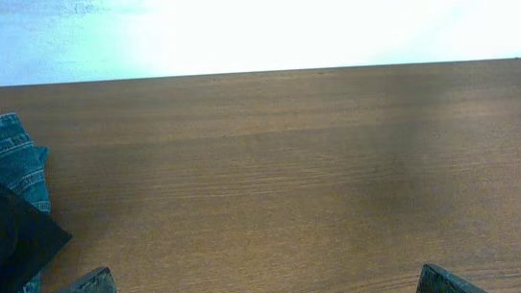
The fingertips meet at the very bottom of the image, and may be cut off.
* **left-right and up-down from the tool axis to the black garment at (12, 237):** Left by 21.8 centimeters; down by 9.4 centimeters
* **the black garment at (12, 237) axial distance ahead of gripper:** 14.1 centimeters
